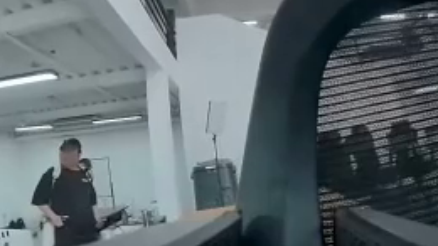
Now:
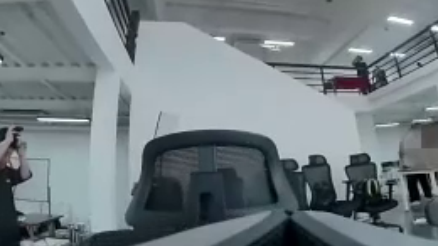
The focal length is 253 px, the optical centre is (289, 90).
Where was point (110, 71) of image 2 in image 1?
[157, 69]
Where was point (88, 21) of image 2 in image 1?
[134, 29]
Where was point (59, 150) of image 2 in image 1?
[119, 147]
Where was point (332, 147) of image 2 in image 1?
[373, 117]
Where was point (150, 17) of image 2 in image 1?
[185, 13]
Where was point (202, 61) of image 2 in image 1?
[240, 48]
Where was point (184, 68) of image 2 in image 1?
[224, 57]
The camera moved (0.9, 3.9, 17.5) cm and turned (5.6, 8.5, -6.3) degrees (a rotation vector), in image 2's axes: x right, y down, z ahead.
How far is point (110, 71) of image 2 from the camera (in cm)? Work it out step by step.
Same point in image 1: (157, 69)
Lens distortion: too large to triangulate
Depth by eye: about 269.2 cm
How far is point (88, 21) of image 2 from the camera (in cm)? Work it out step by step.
Same point in image 1: (134, 29)
Lens distortion: too large to triangulate
Depth by eye: about 181.6 cm
